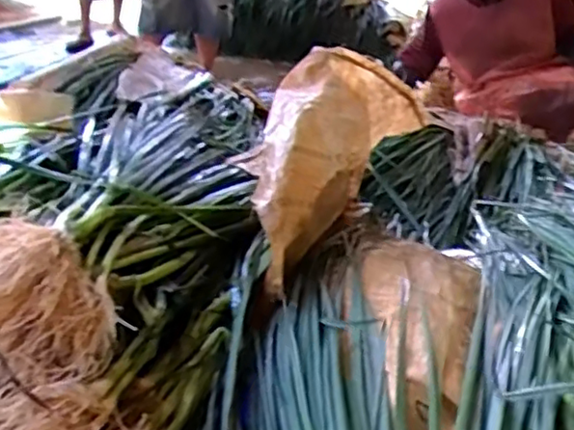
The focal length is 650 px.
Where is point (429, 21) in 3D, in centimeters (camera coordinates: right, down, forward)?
(46.7, -63.3, 209.9)

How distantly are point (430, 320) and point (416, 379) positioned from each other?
107mm

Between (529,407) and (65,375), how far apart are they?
1.303 ft

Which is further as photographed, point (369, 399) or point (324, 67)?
point (324, 67)

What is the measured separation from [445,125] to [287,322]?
3.502 ft

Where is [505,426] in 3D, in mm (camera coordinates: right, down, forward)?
(186, 180, 543)

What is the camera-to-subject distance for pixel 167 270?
27.45 inches

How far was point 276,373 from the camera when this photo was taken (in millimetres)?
640

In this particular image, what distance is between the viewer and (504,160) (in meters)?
1.541

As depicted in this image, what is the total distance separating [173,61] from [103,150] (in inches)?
48.74

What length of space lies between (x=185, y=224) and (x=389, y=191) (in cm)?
73.2

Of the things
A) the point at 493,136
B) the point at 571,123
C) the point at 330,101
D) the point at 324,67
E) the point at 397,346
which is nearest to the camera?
the point at 397,346

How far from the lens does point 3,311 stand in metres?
0.545

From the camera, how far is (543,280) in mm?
768

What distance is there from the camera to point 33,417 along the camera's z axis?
0.519 meters

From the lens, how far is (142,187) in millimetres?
743

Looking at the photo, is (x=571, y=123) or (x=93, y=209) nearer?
(x=93, y=209)

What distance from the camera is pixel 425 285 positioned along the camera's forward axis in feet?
2.490

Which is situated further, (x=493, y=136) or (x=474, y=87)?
(x=474, y=87)

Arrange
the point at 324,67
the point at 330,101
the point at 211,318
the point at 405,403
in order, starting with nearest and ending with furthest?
the point at 405,403 → the point at 211,318 → the point at 330,101 → the point at 324,67

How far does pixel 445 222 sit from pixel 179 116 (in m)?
0.614

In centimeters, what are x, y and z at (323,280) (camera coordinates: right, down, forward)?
(4.4, 7.9, 78.2)

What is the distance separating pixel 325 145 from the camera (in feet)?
2.894
